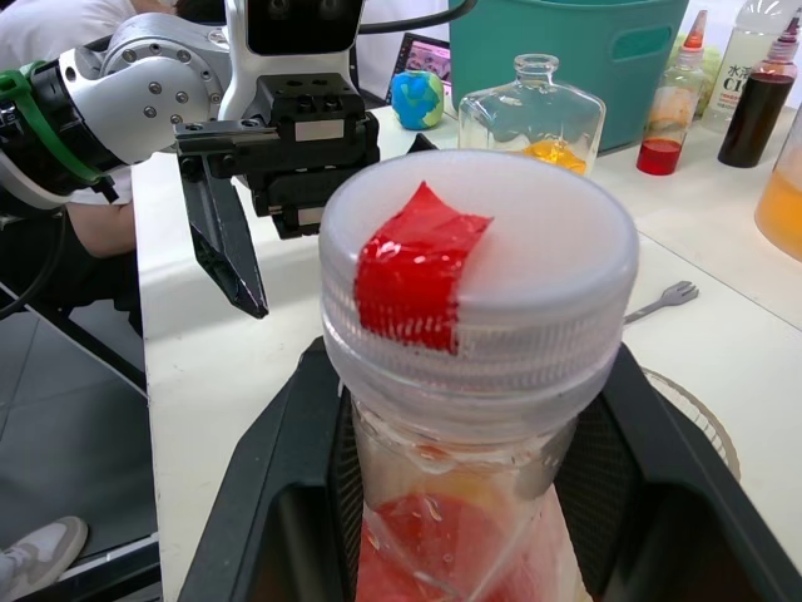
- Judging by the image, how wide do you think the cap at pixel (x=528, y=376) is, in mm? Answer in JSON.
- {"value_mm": 36}
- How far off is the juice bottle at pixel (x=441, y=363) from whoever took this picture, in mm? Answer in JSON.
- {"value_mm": 54}
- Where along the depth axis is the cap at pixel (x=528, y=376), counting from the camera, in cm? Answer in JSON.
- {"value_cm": 5.5}
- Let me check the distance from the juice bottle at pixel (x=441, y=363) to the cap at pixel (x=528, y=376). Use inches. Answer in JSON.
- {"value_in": 0.4}
